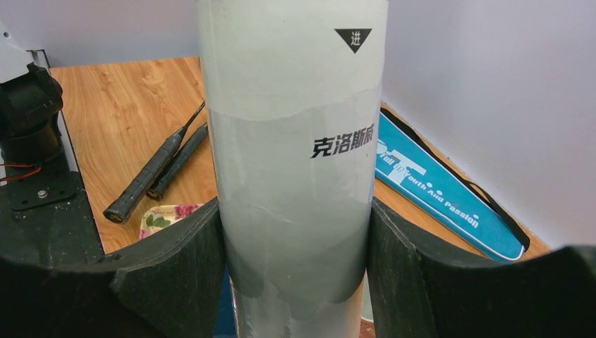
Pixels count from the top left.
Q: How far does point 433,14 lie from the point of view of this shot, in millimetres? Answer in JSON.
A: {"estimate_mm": 682}
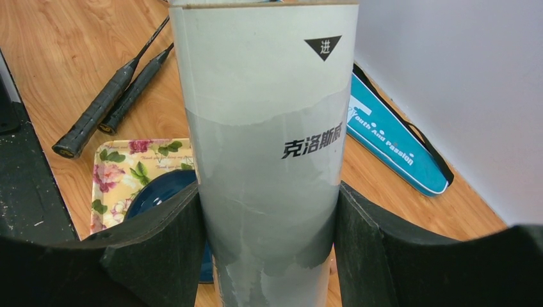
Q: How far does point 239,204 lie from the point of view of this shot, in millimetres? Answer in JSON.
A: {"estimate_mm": 97}
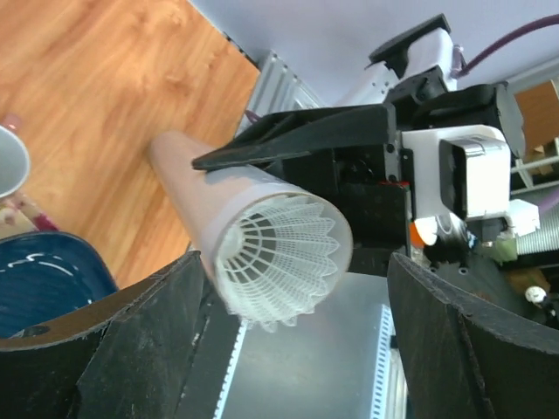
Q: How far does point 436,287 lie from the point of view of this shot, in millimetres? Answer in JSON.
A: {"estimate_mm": 101}
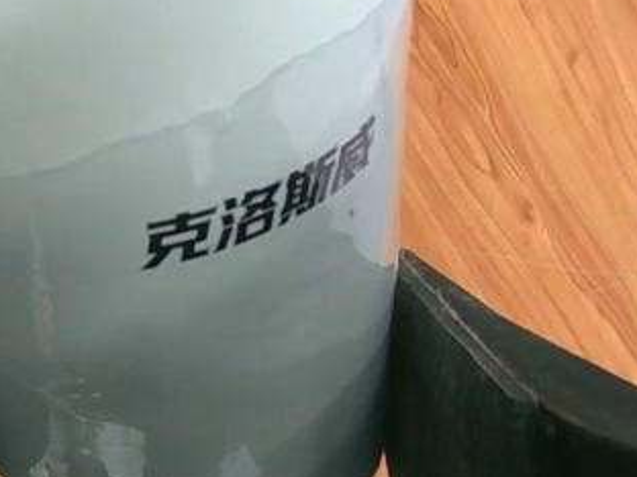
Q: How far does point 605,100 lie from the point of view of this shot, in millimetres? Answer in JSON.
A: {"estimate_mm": 471}
